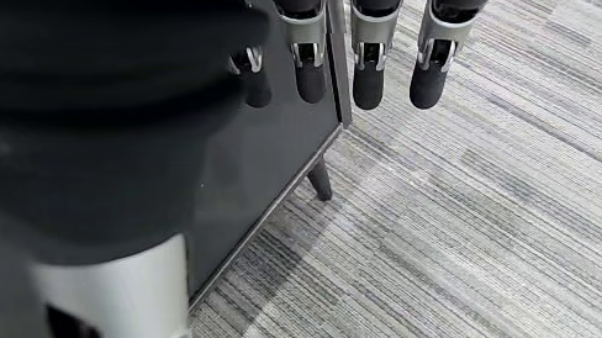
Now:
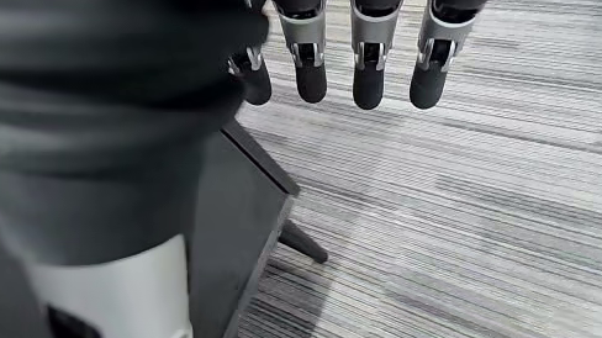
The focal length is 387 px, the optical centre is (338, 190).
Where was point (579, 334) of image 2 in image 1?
[552, 337]
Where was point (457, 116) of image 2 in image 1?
[504, 95]
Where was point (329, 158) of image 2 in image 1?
hidden
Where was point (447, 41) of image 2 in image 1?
on the gripper
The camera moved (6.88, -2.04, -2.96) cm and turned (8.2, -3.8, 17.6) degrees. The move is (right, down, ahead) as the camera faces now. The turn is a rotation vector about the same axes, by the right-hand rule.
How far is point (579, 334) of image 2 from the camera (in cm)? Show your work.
In image 1: (552, 337)
Lens distortion: small
Corrected for the turn = (552, 337) rotated by (-8.2, 3.8, -17.6) degrees = (648, 326)
Shift in x = 648 − 579 = 69 px
Pixels from centre = 648 − 338 = 310 px
Depth = (focal length × move right − pixels from centre × move ahead) ÷ shift = (387 × 6.88 − 310 × (-2.96)) ÷ 69 = (2662.56 − (-917.6)) ÷ 69 = 3580.16 ÷ 69 = 51.9 cm
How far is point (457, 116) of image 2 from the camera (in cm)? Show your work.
In image 1: (504, 95)
Lens distortion: small
Corrected for the turn = (504, 95) rotated by (-8.2, 3.8, -17.6) degrees = (500, 101)
Shift in x = 500 − 457 = 43 px
Pixels from centre = 500 − 338 = 162 px
Depth = (focal length × move right − pixels from centre × move ahead) ÷ shift = (387 × 6.88 − 162 × (-2.96)) ÷ 43 = (2662.56 − (-479.52)) ÷ 43 = 3142.08 ÷ 43 = 73.1 cm
